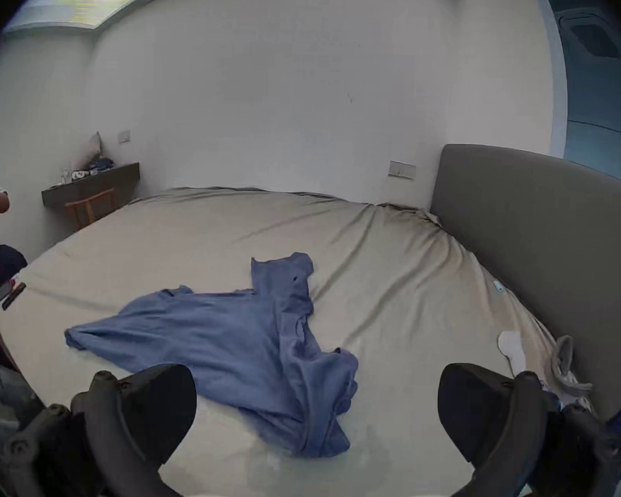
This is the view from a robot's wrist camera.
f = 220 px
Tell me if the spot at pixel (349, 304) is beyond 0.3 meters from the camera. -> yes
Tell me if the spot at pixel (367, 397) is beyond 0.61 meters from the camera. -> no
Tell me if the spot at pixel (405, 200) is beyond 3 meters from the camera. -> no
